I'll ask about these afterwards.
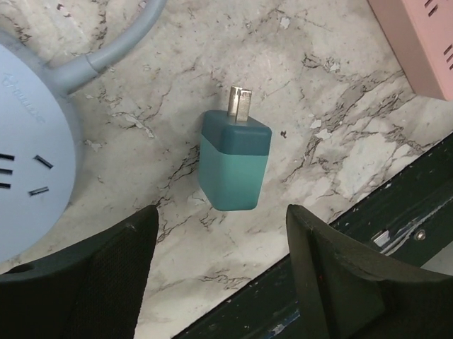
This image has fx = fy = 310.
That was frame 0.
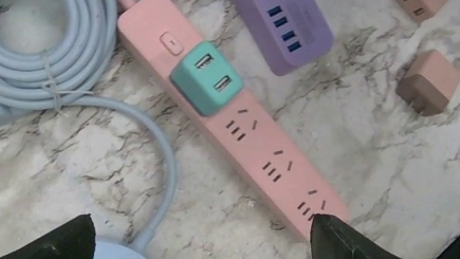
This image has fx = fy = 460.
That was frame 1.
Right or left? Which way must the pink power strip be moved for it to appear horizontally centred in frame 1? right
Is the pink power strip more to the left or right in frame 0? right
